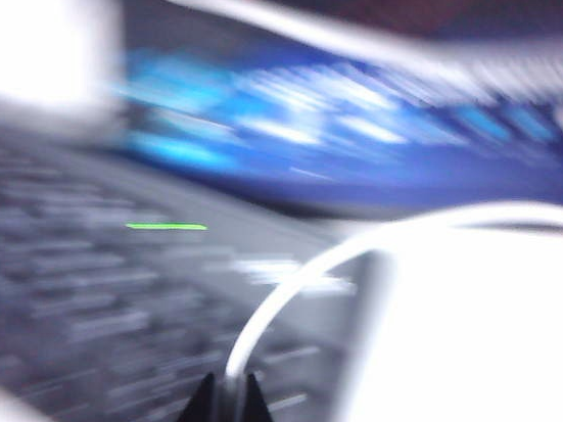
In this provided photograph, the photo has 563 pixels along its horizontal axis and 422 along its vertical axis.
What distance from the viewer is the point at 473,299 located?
0.172 metres

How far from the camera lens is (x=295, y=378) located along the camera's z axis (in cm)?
17.2

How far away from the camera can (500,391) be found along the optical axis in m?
0.170

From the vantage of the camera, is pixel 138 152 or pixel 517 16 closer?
pixel 517 16

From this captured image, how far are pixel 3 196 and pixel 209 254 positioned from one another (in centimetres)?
11.2

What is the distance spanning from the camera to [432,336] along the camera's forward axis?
178mm

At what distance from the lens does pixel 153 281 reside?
19.0 centimetres

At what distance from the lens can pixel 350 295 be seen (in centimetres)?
16.2

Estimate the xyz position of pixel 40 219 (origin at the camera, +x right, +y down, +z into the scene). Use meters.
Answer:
(-0.109, 0.004, 0.209)

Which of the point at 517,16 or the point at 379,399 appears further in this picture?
the point at 379,399

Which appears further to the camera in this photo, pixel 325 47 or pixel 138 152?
pixel 138 152

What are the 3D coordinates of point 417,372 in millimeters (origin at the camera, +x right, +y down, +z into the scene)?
(52, 62, 181)

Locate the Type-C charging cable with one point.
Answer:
(277, 303)

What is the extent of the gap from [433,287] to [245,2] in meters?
0.132

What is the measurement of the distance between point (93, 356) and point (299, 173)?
122 mm

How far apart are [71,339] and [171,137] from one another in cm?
10.2

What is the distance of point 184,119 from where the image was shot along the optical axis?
201 millimetres

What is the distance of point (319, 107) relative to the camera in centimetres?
18.0
